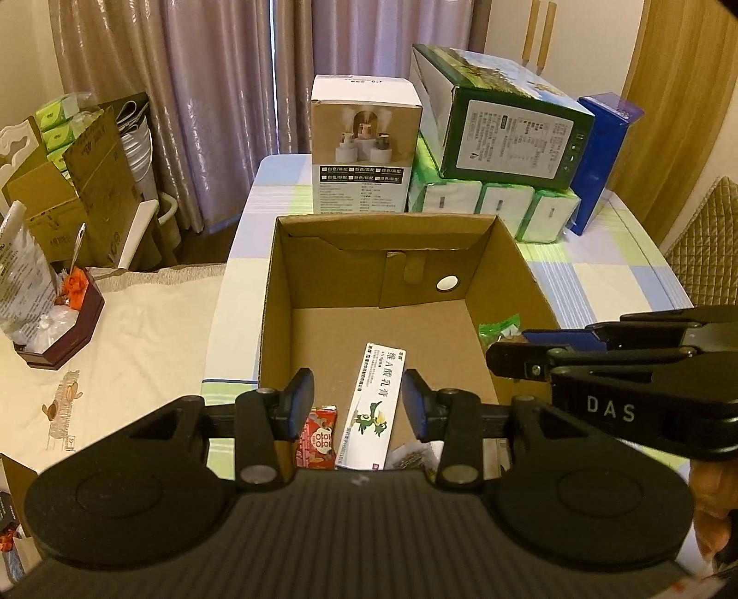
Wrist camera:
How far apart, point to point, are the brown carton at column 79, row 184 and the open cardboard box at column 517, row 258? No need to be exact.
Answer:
~98 centimetres.
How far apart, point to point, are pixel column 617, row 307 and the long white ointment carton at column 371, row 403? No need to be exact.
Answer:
~41 centimetres.
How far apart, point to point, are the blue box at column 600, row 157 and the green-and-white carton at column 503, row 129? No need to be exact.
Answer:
~21 centimetres.
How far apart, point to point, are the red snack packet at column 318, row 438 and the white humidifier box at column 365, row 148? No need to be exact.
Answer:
~34 centimetres.
